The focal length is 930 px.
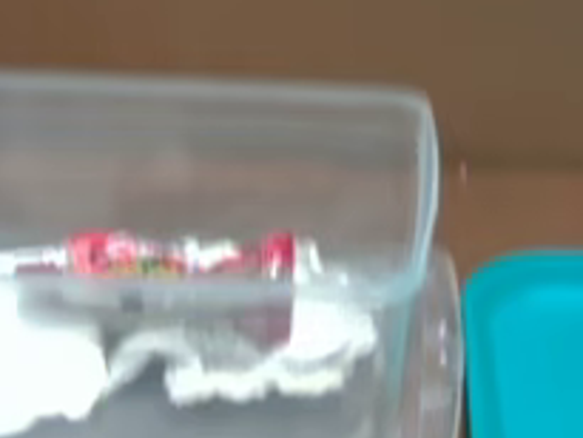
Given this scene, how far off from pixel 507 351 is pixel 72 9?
361 millimetres

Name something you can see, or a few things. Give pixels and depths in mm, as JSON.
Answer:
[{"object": "tub", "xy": [388, 135], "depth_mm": 462}]

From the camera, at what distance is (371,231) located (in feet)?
1.609

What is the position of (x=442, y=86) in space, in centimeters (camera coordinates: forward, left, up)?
(60.8, -10.1, 8.8)

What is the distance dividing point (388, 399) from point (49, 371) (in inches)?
5.46

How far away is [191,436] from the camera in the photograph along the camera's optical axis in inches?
15.21

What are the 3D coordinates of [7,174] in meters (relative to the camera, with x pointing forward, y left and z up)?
(0.513, 0.142, 0.023)

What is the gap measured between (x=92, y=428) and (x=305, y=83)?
295 mm

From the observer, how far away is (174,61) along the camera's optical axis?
63.0 cm

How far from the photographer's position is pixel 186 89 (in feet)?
1.569

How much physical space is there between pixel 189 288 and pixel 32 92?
0.677 ft

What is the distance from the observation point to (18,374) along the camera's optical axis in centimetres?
39.8

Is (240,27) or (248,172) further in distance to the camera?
(240,27)

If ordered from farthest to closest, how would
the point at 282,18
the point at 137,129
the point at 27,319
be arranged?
the point at 282,18 > the point at 137,129 > the point at 27,319

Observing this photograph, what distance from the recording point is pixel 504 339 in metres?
0.449

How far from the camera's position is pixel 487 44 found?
1.929 ft

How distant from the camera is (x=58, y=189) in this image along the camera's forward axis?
0.513 meters
